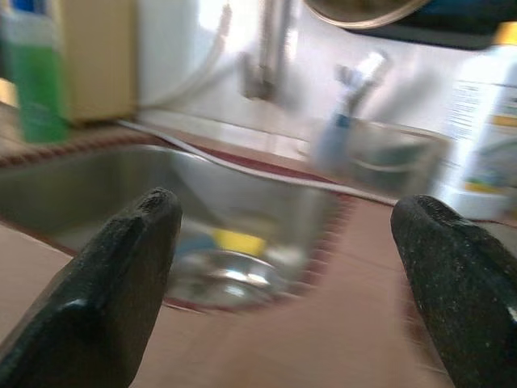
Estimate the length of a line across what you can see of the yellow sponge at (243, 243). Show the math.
Physical size ~ 8.3 cm
Endpoints: (213, 236), (263, 248)
Size in pixels = sqrt((263 - 213)**2 + (248 - 236)**2) = 51 px
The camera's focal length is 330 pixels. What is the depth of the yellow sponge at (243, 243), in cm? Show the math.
Distance from the camera = focal length * physical size / size in pixels = 330 * 8.3 / 51 = 53.7 cm
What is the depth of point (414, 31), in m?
0.42
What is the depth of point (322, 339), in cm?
17.8
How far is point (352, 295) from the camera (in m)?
0.22
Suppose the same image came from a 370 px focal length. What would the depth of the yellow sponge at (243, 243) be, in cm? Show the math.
Distance from the camera = focal length * physical size / size in pixels = 370 * 8.3 / 51 = 60.2 cm
